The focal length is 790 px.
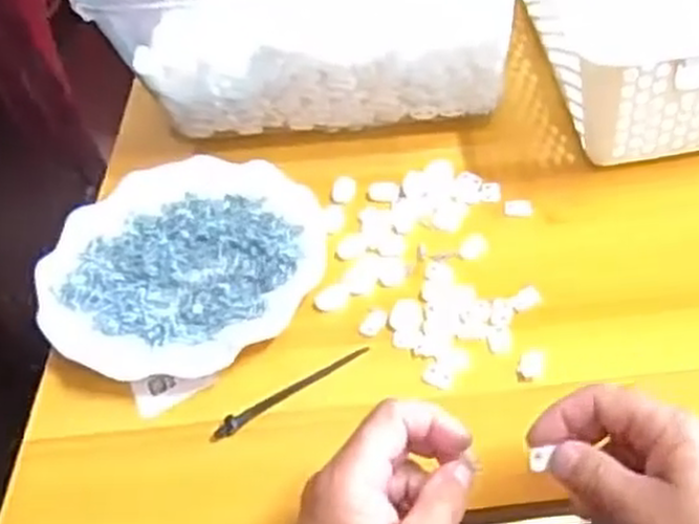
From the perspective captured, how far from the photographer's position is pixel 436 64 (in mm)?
615

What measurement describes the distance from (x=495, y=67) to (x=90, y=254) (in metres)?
0.317

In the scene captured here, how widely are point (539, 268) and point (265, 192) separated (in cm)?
20.9

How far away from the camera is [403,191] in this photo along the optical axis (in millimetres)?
607

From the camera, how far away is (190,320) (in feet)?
1.821

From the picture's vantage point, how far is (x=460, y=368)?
0.500 meters

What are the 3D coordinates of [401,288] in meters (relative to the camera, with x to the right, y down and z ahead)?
(0.040, 0.019, 0.553)

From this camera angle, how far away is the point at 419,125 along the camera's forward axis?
661 mm

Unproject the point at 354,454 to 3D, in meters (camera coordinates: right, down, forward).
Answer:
(0.005, 0.090, 0.375)

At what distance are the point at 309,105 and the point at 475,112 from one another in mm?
128

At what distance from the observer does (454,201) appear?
0.592m

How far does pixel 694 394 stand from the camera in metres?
0.472

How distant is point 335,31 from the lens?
0.654 meters

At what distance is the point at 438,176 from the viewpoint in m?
0.606

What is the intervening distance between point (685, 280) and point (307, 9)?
387mm

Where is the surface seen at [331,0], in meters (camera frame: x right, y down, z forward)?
(-0.008, -0.224, 0.708)
